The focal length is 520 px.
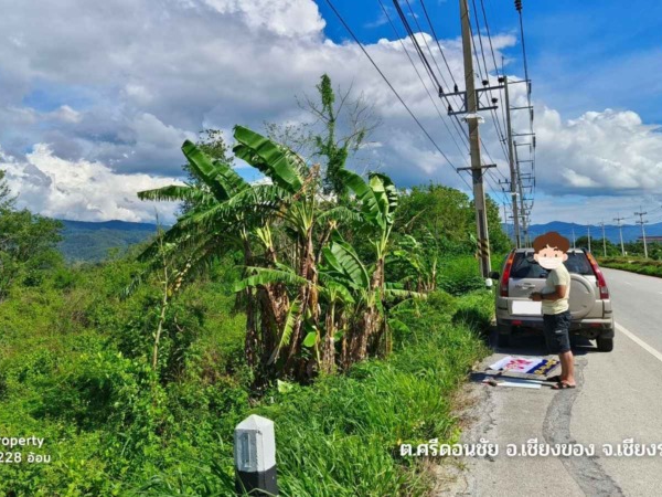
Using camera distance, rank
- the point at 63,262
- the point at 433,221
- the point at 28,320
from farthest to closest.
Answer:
the point at 63,262 > the point at 433,221 > the point at 28,320

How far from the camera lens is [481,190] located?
1801 cm

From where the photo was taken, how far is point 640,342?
9627 mm

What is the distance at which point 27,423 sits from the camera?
773 cm

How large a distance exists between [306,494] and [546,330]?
4.51 metres

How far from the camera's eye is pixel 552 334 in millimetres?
6644

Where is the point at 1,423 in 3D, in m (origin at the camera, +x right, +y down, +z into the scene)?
(-4.94, 2.63, 7.45)

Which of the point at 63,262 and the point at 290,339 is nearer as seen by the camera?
the point at 290,339

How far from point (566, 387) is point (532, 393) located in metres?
0.49

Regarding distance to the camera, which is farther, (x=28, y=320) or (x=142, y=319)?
(x=28, y=320)

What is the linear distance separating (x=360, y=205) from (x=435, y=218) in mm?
23384

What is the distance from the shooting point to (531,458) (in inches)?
175

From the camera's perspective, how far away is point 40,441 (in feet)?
17.2

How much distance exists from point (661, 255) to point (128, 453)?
9345 cm

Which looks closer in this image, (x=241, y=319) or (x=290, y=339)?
(x=290, y=339)

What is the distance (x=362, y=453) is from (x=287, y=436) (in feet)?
2.25

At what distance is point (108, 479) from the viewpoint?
4.26 meters

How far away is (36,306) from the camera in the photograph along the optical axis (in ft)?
62.2

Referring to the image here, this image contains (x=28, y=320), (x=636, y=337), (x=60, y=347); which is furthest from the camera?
(x=28, y=320)

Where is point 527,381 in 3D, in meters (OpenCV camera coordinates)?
(2.48, 1.68, 6.85)

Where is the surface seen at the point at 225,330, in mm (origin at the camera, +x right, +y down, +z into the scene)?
(-2784, 2168, 13586)

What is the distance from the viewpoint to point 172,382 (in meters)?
8.57

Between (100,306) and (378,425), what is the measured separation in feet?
51.7
